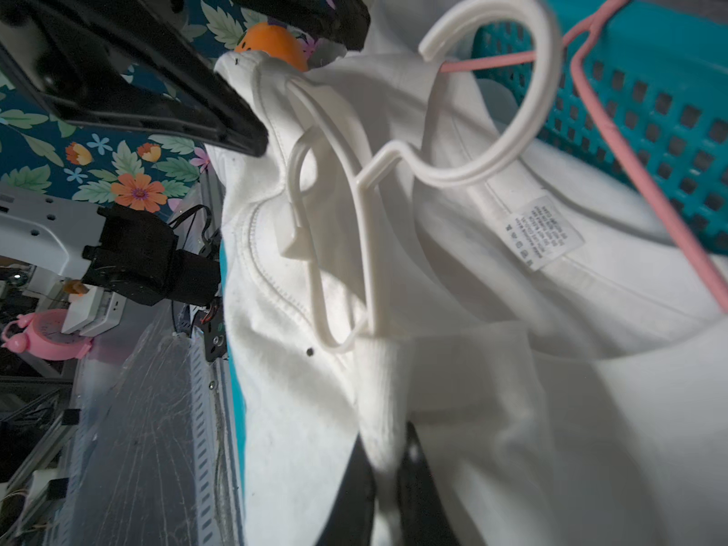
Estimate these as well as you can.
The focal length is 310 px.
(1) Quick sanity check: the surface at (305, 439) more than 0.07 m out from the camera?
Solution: yep
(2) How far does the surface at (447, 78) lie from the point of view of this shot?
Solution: about 0.172 m
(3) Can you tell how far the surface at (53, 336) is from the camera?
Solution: about 0.712 m
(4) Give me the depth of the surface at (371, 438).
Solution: about 0.075 m
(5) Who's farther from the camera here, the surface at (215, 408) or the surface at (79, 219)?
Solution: the surface at (215, 408)
